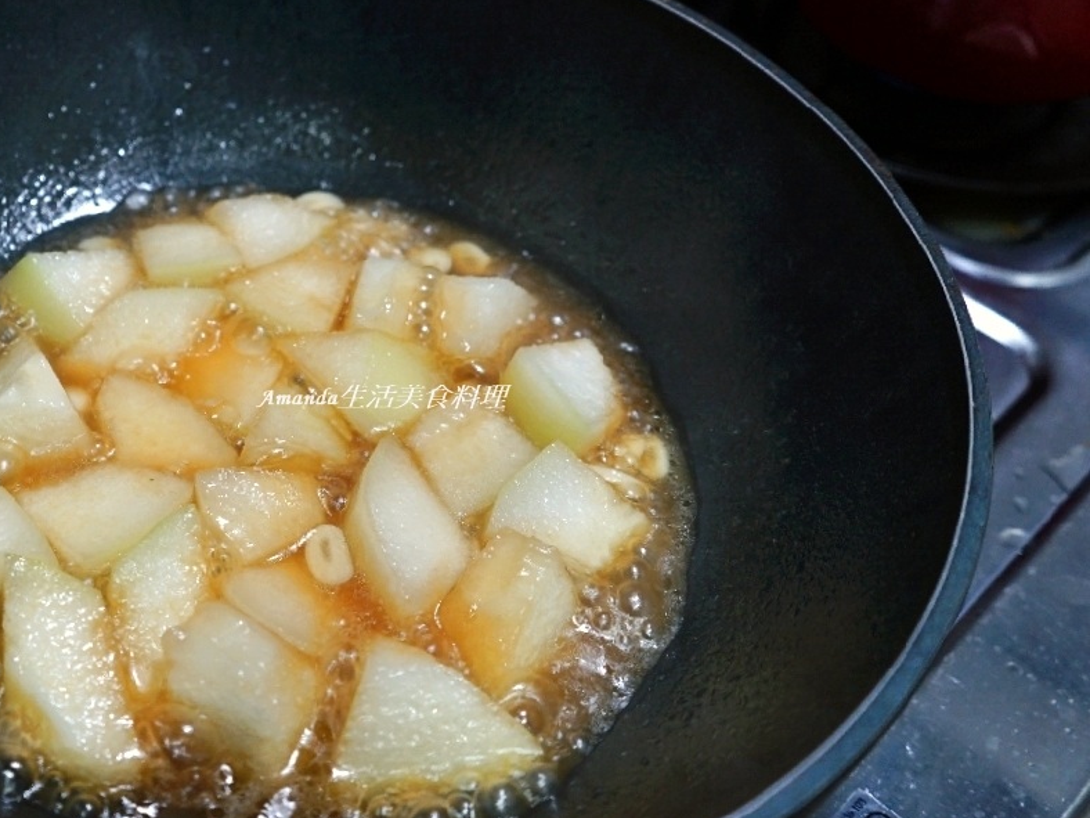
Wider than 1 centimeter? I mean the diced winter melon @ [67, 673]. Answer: Yes
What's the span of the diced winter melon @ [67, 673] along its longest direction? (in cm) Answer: 5.7 centimeters
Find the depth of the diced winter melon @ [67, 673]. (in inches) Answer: 15.0 inches
